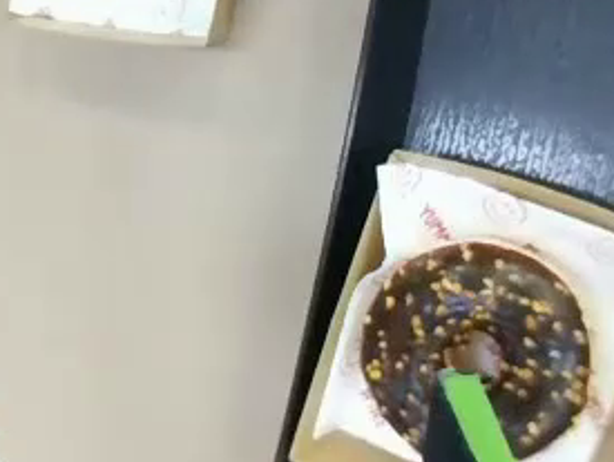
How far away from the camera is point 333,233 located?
1.111 ft

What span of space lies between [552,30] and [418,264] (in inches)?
4.42

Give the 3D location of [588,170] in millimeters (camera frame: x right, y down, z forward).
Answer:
(117, -23, 321)

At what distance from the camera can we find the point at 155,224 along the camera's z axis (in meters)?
0.41

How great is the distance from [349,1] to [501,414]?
0.19 metres

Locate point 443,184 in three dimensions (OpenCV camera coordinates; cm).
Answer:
(5.3, -1.8, 31.2)

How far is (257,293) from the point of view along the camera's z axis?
1.271 feet

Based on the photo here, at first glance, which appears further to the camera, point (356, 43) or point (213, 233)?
point (213, 233)

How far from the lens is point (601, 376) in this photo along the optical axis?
0.30 m

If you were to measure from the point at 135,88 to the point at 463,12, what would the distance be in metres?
0.17

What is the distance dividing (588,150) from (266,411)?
19.4cm

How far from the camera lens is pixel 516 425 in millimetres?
306

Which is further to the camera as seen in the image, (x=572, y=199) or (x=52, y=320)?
(x=52, y=320)

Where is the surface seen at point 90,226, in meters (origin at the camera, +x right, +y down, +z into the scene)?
(-0.115, -0.002, 0.420)

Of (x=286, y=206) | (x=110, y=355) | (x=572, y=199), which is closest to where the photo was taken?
(x=572, y=199)

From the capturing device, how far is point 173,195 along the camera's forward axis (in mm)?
399

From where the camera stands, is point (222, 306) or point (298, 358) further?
point (222, 306)

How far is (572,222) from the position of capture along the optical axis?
0.30 m

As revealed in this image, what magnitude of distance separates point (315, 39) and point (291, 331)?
0.14m

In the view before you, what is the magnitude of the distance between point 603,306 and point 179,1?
246 millimetres

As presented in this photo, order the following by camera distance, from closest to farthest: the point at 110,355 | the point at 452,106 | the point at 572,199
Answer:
the point at 572,199, the point at 452,106, the point at 110,355

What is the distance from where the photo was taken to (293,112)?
37.2cm

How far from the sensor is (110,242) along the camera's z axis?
41.6 centimetres
